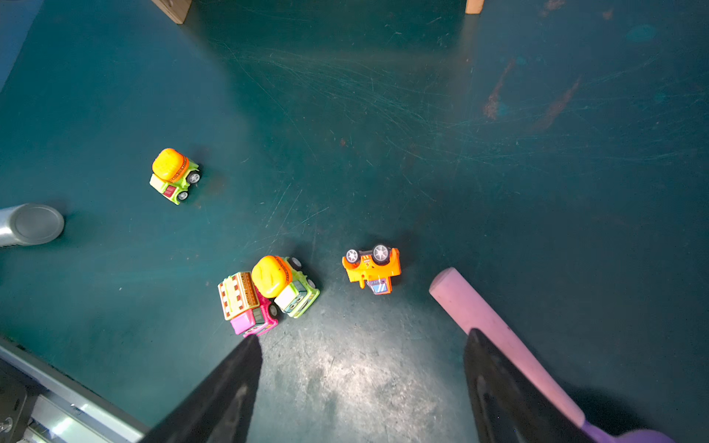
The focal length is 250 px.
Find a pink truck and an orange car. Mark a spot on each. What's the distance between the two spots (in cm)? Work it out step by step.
Pink truck: pixel (252, 314), depth ≈ 20.2 cm
Orange car: pixel (372, 266), depth ≈ 18.7 cm
Offset in the image plane ≈ 10.5 cm
Depth offset = 20.2 − 18.7 = 1.5 cm
Distance = √(offset in the image plane² + depth offset²) = √(10.5² + 1.5²) = 10.6 cm
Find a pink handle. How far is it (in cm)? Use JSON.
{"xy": [451, 291], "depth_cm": 17.3}
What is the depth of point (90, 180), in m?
0.331
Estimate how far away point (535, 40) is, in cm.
21.9
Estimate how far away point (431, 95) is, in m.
0.233
